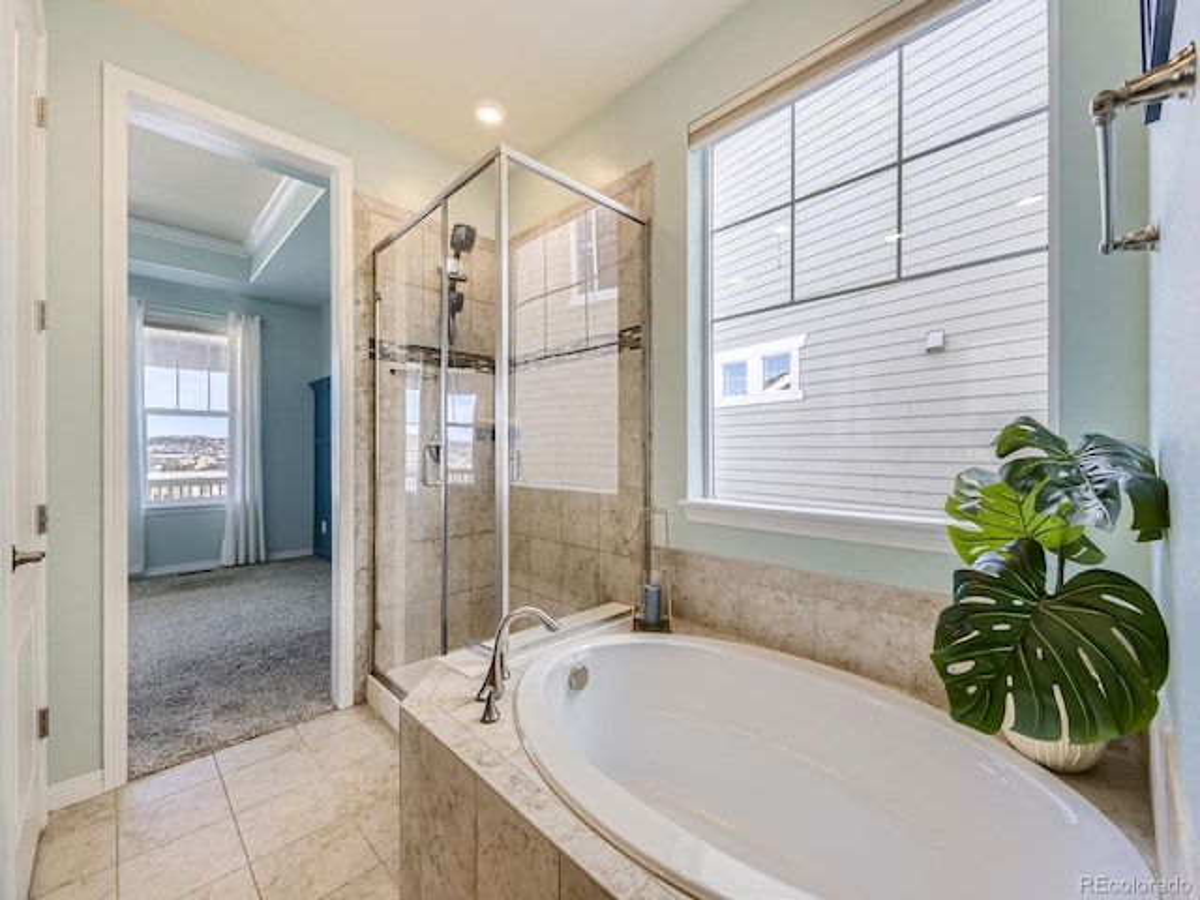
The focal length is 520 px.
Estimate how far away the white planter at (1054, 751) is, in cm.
107.3
